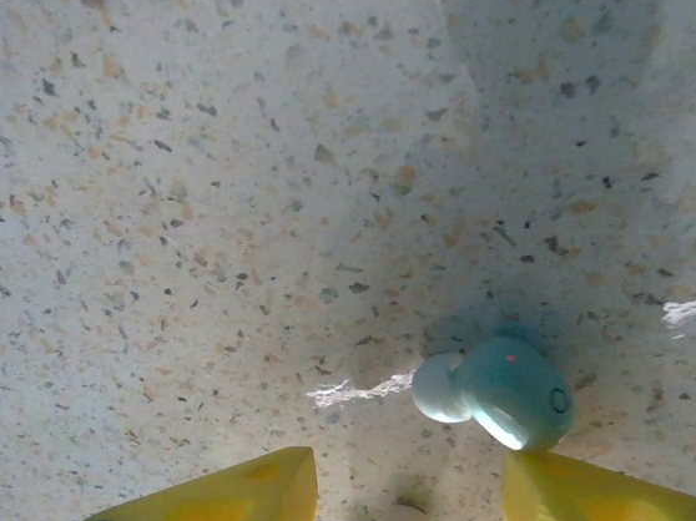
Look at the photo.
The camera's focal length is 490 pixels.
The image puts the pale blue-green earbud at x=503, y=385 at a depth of 3 inches.
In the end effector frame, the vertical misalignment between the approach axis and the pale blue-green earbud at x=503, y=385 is 1 inch up.
